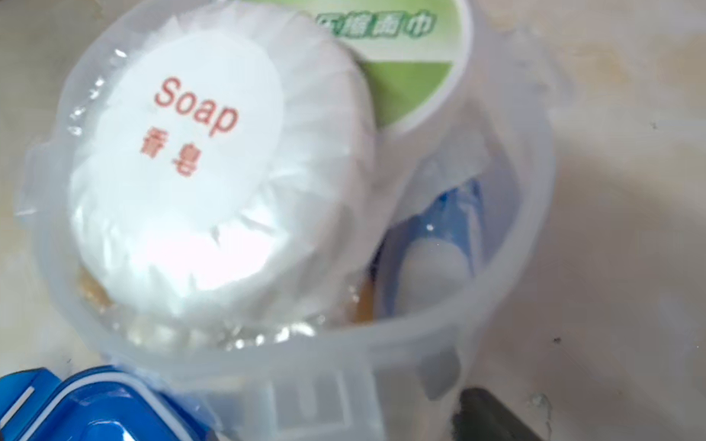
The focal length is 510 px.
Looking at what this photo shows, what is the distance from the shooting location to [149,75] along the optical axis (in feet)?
0.231

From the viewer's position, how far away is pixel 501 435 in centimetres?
9.8

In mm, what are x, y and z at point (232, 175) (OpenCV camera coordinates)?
(-15, -5, 62)

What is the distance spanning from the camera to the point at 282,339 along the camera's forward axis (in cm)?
6.6

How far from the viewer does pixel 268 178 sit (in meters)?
0.062

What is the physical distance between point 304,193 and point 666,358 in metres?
0.177

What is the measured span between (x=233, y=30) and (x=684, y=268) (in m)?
0.195

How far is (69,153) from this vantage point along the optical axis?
0.243 feet

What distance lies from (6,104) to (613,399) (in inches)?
13.01

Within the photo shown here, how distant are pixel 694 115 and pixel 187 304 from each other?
245 mm

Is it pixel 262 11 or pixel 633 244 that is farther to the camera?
pixel 633 244

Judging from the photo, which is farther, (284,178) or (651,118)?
(651,118)

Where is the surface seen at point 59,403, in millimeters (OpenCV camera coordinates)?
(-113, 66, 189)

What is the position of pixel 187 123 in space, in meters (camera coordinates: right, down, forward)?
(-0.022, -0.012, 0.066)

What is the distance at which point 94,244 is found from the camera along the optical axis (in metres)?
0.066

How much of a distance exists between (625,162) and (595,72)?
0.156 feet

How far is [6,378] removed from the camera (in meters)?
0.196

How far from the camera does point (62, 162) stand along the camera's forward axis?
0.075 meters

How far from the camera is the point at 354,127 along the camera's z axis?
66 mm

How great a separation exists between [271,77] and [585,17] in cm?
25.5

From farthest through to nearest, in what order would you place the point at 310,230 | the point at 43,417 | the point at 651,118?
the point at 651,118 → the point at 43,417 → the point at 310,230

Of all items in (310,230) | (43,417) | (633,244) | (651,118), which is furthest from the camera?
(651,118)

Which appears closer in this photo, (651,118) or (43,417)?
(43,417)
